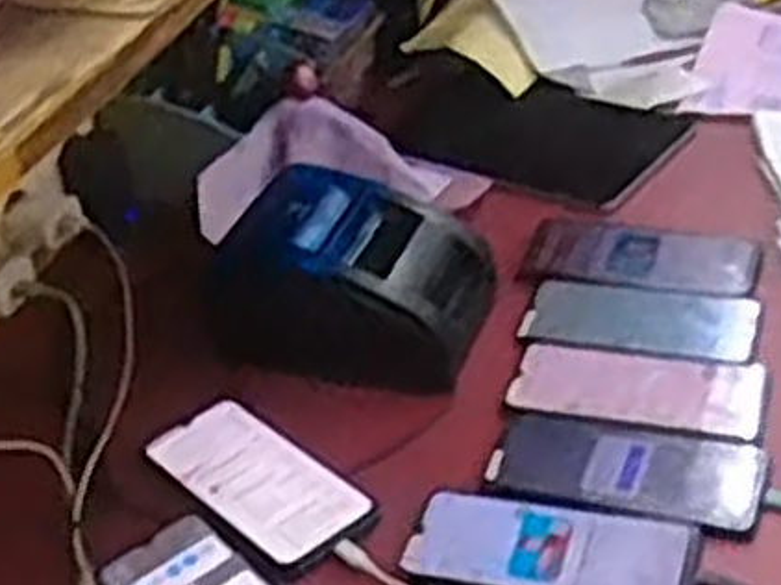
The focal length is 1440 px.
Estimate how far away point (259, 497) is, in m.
0.907
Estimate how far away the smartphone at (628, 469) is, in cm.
88.6
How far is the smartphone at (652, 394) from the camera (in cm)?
94.8
